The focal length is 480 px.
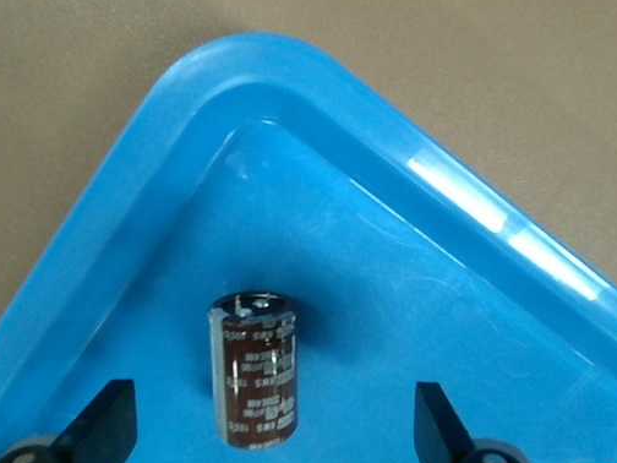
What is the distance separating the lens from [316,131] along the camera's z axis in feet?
0.492

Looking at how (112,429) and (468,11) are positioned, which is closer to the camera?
(112,429)

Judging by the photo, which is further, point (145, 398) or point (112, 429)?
point (145, 398)

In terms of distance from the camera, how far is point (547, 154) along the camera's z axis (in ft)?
0.564

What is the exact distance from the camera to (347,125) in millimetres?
135

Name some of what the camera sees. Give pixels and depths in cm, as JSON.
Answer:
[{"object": "brown electrolytic capacitor", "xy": [257, 369], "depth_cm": 15.1}, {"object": "tray floor", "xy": [424, 297], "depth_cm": 17.6}]

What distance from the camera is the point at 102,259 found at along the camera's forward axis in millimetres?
141

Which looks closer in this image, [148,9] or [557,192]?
[148,9]

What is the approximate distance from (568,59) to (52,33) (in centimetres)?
17.7

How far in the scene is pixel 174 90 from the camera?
0.129m

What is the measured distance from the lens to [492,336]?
0.180m

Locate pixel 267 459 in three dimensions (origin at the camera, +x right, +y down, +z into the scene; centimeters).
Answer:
(-1.6, 9.1, 18.8)

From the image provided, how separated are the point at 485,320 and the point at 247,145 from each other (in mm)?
109

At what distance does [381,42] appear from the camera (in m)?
0.161

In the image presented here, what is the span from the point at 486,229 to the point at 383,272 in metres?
0.043

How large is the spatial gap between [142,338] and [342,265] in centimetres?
7.8

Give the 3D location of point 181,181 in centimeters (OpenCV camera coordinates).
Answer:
(-4.1, -1.6, 15.2)

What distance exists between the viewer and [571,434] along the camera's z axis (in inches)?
7.50
